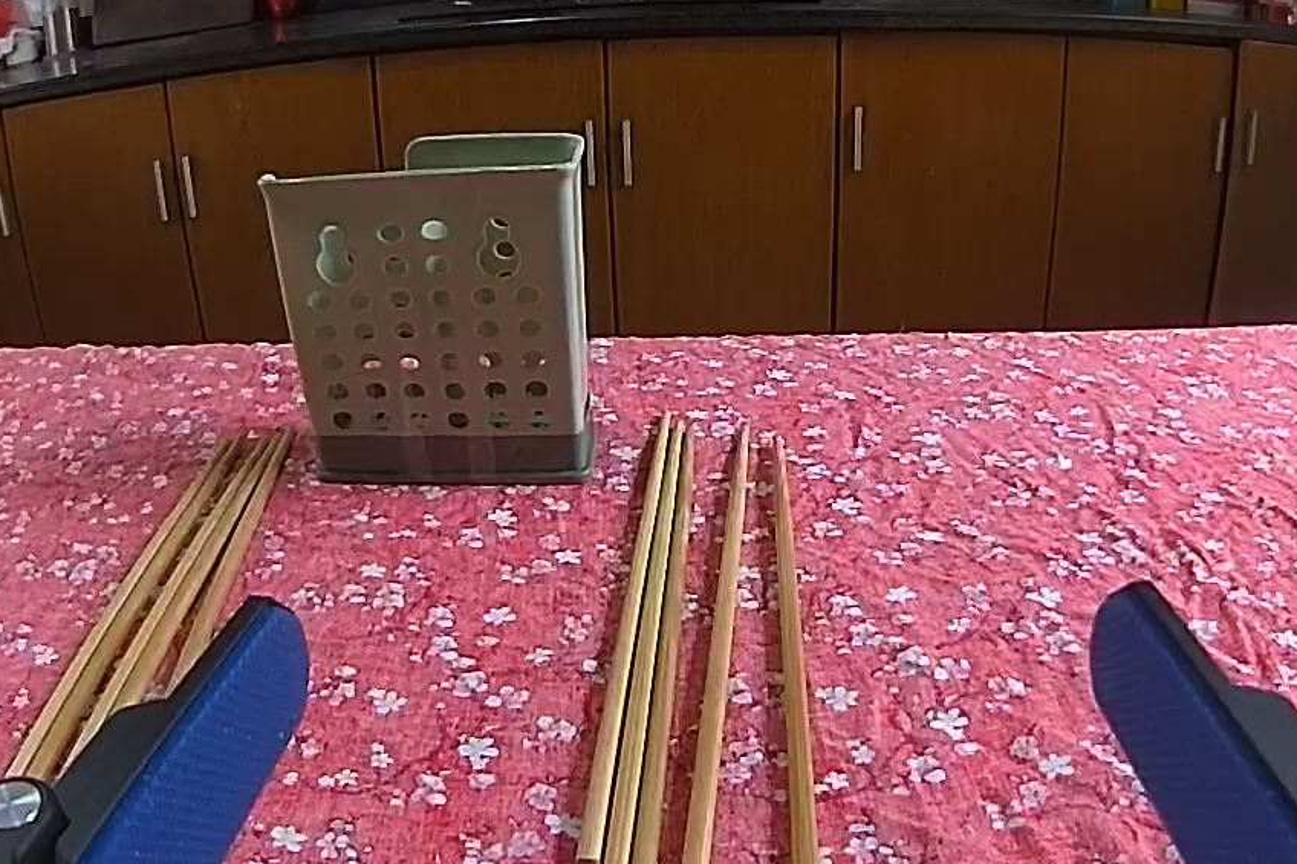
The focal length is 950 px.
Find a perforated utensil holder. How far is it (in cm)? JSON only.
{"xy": [436, 283], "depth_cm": 37.5}
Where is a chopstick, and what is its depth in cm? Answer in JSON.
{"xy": [742, 464], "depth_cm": 41.9}
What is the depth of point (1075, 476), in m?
0.41
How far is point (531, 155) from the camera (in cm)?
40.6
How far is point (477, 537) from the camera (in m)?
0.37
